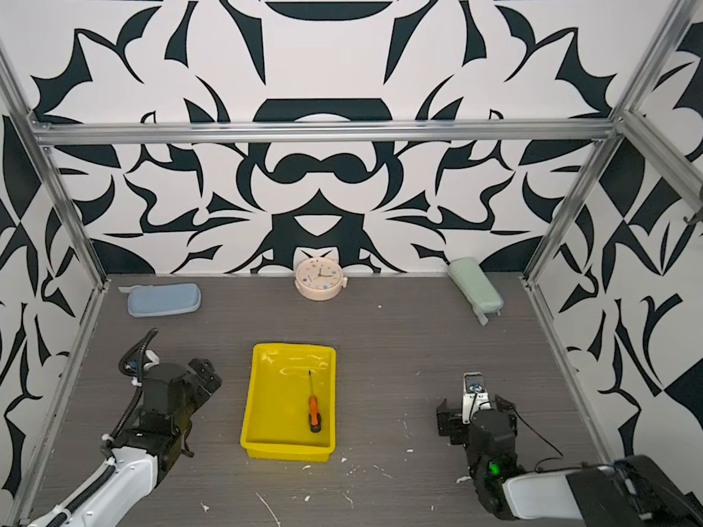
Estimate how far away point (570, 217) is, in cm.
110.6
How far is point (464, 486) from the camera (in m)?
0.879
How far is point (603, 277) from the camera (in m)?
1.012
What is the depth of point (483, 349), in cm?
111.0
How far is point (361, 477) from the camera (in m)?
0.892
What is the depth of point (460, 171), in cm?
104.9
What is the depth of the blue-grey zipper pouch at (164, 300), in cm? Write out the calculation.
Real span ≈ 19.0 cm
Edge pixels: (126, 301), (201, 299)
Span in pixels = √((201 - 126)² + (301 - 299)²) = 75 px
Focal length ≈ 460 px
Distance from the camera = focal length · real span / span in pixels = 460 · 19.0 / 75 = 116.5 cm
